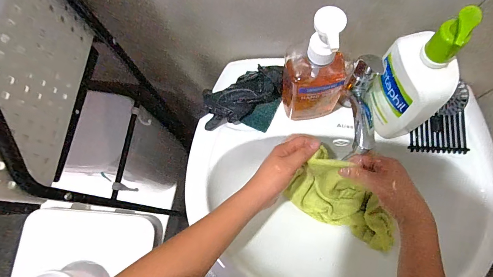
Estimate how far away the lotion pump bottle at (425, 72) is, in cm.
33.9
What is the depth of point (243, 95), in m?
0.411
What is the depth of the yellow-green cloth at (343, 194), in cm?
44.0
